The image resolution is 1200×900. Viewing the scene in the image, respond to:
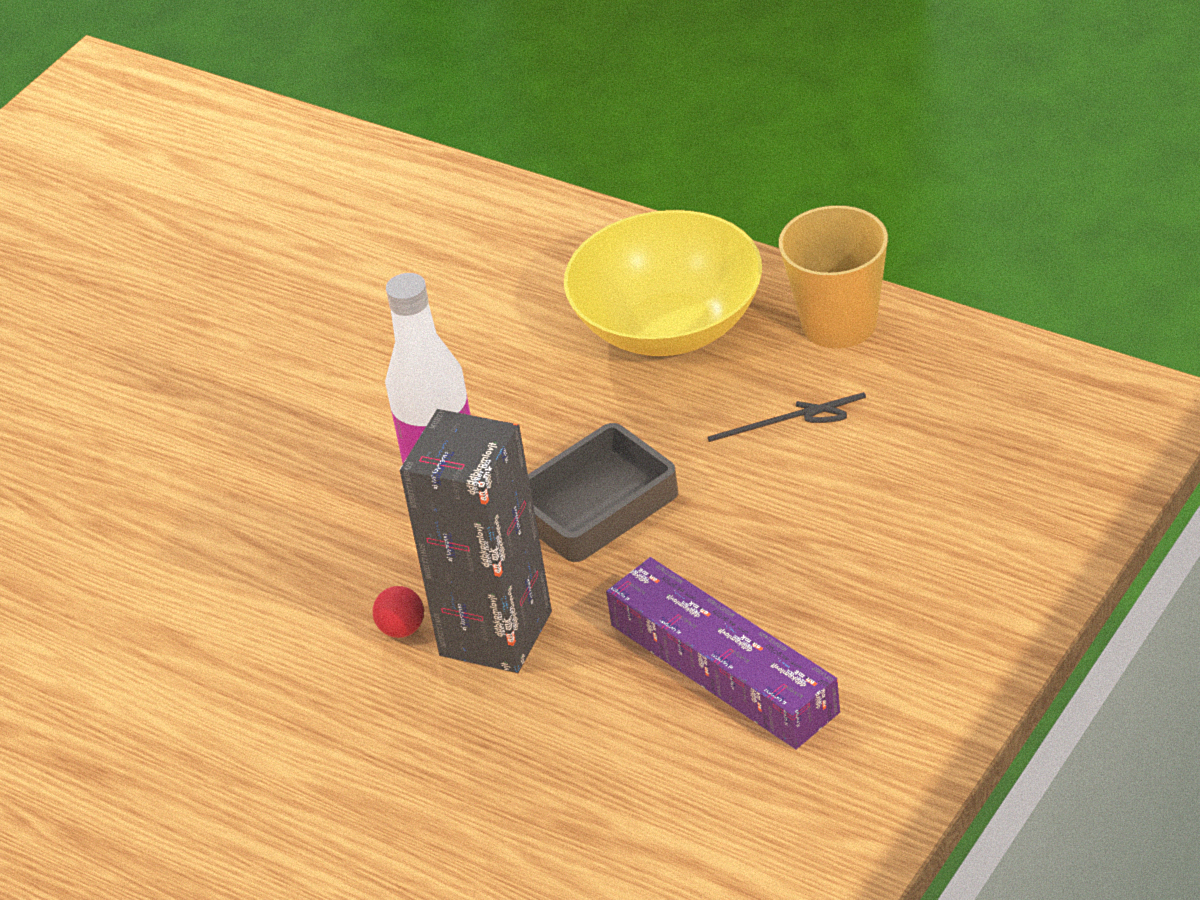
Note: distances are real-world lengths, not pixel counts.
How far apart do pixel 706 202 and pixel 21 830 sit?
1692mm

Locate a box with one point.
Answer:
(724, 652)

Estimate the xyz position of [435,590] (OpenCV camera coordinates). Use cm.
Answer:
(-12.3, 10.5, 229.7)

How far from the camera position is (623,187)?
379.7 cm

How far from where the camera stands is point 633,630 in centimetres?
233.0

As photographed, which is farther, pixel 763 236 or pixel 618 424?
pixel 763 236

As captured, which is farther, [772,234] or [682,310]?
[772,234]

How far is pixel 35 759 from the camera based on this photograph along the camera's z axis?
2319 mm

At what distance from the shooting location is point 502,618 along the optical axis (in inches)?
90.12

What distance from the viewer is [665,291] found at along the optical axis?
2629 millimetres

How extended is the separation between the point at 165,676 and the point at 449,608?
23.6cm

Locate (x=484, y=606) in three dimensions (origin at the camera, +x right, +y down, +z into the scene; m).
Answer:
(-0.086, 0.116, 2.287)

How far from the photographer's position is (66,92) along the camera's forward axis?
295.0cm

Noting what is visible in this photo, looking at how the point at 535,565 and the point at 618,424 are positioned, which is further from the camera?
the point at 618,424

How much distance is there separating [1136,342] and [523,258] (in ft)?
3.43

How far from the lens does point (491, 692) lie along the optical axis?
91.24 inches

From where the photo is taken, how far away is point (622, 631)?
7.692 feet

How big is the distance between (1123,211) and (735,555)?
141.2cm
